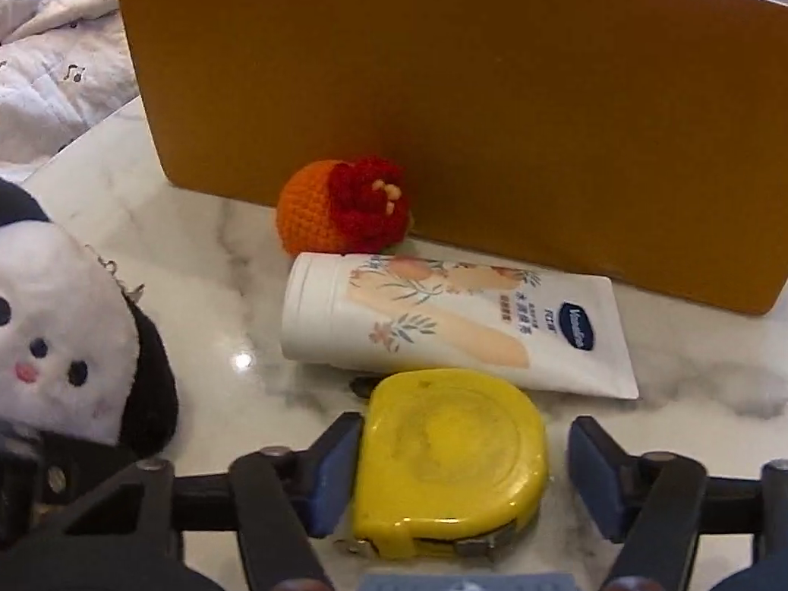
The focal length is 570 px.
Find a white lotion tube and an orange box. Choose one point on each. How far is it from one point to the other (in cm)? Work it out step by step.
White lotion tube: at (531, 328), depth: about 17.9 cm
Orange box: at (645, 112), depth: about 16.4 cm
Difference across the image: about 7.5 cm
Depth difference = 17.9 - 16.4 = 1.5 cm
Distance = sqrt(difference across the image^2 + depth difference^2) = sqrt(7.5^2 + 1.5^2) = 7.6 cm
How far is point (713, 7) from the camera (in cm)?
13.4
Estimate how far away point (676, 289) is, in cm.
20.6
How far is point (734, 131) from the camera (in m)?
0.157
